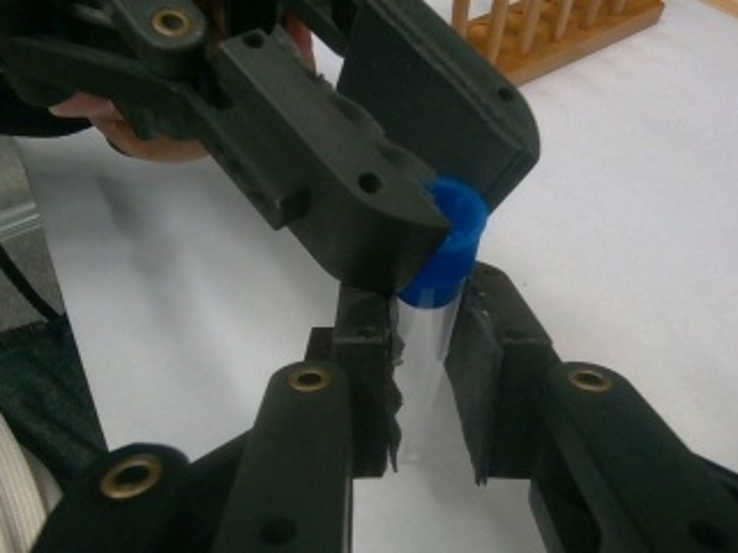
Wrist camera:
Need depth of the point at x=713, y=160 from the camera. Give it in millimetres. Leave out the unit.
290
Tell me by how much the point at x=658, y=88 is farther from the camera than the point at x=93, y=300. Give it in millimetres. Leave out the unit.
85
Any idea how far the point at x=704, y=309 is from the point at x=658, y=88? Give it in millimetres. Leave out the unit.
178
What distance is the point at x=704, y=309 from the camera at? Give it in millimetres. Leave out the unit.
231
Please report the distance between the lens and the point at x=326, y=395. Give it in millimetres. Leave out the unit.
67
